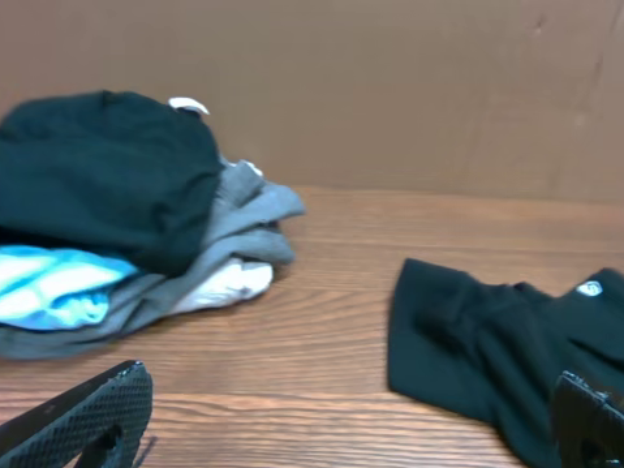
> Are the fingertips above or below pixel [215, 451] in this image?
above
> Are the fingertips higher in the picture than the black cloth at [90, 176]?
no
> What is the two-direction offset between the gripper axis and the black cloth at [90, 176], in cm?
left by 19.0 cm, then down by 2.3 cm
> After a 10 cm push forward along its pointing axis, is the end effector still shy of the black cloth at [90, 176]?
yes
